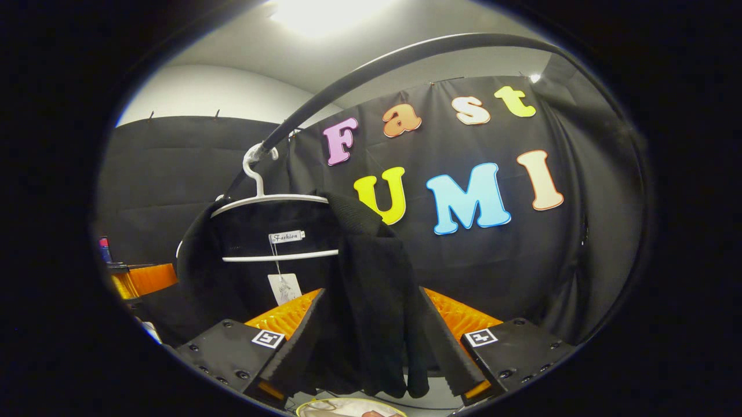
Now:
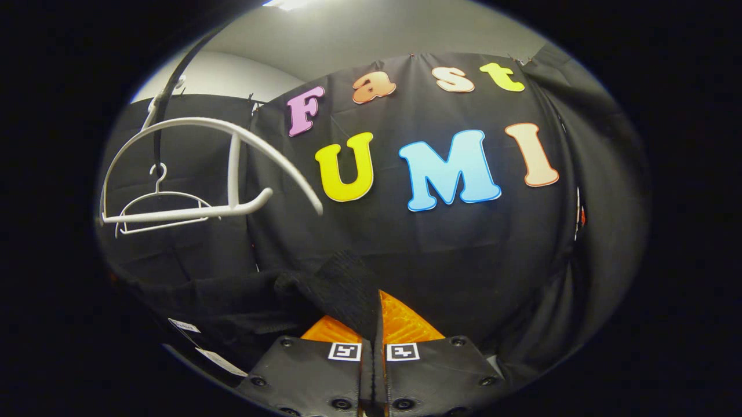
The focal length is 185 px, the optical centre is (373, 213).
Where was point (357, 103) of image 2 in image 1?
[388, 136]
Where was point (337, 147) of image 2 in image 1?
[373, 178]
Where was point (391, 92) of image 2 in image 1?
[417, 127]
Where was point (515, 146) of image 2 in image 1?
[525, 174]
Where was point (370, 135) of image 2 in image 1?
[402, 170]
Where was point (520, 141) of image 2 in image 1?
[529, 169]
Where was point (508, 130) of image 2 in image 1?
[519, 158]
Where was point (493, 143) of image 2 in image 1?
[505, 173]
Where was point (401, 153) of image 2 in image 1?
[428, 185]
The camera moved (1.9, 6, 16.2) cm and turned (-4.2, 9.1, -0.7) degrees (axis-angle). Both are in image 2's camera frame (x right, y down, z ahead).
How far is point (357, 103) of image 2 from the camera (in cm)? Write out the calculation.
In image 1: (388, 136)
Lens distortion: too large to triangulate
Depth ≈ 76.0 cm
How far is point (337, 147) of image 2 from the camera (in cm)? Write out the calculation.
In image 1: (373, 178)
Lens distortion: too large to triangulate
Depth ≈ 79.3 cm
